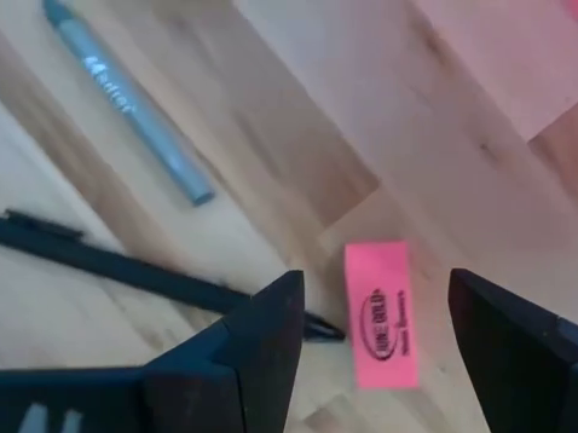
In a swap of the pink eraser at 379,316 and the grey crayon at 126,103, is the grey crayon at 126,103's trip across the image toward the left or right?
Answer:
Right
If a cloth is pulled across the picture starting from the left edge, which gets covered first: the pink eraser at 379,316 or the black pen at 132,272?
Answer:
The black pen
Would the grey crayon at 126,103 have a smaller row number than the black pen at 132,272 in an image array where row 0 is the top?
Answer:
Yes
